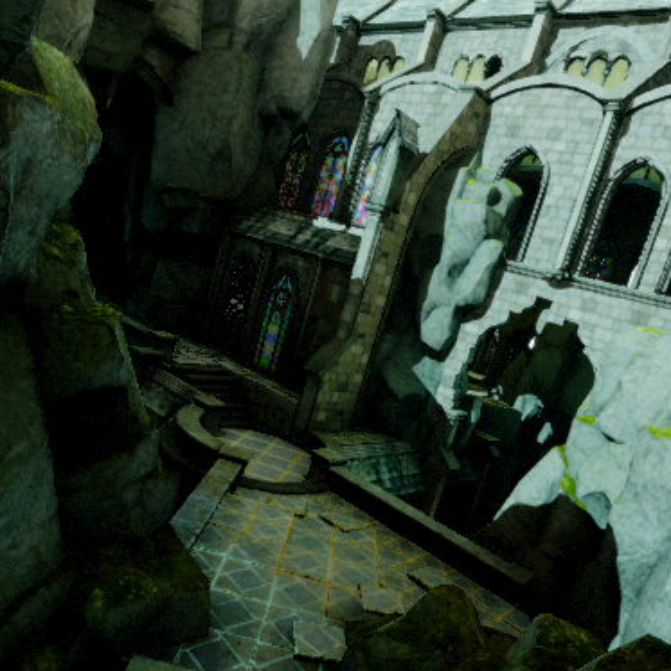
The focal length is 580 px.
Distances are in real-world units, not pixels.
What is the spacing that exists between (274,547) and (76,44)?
1197 centimetres

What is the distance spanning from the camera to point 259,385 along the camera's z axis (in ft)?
79.4

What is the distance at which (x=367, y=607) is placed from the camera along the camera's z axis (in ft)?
40.2

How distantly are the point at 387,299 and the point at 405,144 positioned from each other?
5858 mm

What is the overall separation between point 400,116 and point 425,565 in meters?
15.5

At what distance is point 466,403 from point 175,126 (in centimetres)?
1786

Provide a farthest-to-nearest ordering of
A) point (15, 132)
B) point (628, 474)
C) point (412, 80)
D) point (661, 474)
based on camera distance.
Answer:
point (412, 80)
point (628, 474)
point (661, 474)
point (15, 132)

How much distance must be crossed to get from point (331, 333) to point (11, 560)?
15.8 meters

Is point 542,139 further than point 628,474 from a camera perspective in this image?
Yes

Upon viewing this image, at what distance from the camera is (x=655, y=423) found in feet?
44.7

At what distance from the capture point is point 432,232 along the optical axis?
2369cm

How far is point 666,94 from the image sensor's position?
20001 mm

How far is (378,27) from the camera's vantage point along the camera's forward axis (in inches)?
1306

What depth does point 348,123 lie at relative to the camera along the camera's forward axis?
2971 centimetres

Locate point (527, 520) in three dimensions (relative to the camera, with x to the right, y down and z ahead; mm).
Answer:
(5486, 5291, 15798)

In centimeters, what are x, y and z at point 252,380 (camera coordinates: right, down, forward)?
(-344, 197, 2438)

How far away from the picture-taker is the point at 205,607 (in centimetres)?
1014

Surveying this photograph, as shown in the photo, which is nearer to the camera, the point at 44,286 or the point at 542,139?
the point at 44,286

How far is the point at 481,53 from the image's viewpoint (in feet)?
94.9

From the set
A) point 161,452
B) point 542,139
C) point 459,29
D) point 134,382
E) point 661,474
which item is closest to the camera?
point 134,382

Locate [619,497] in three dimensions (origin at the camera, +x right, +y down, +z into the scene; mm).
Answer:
(6925, 3959, 13465)

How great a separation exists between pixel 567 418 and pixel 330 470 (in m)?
23.2

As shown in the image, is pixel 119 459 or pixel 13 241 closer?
pixel 13 241
